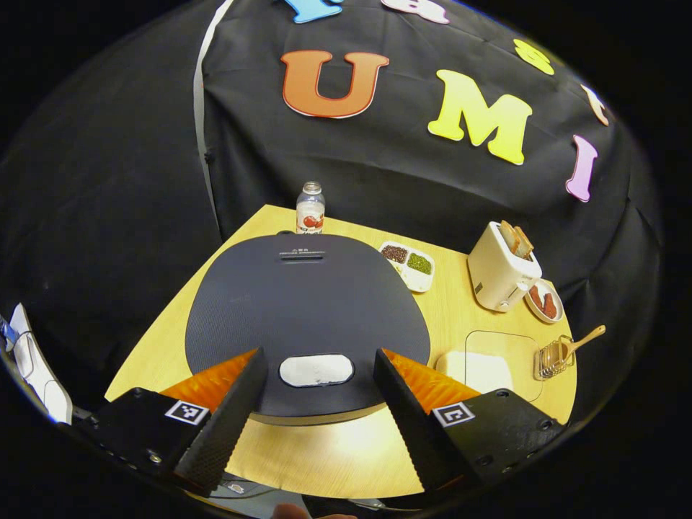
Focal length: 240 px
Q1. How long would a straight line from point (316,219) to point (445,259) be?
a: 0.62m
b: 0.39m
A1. b

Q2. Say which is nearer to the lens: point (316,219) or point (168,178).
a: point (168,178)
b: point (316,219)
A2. b

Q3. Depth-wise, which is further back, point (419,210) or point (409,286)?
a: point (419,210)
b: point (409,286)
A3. a

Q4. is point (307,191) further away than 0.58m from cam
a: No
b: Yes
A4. a

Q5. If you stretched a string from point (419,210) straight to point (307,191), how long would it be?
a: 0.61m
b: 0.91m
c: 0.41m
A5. c

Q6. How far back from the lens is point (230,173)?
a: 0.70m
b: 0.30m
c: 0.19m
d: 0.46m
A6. a

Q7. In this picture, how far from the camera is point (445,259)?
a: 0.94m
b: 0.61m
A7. b

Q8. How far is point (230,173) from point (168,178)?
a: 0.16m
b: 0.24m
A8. b

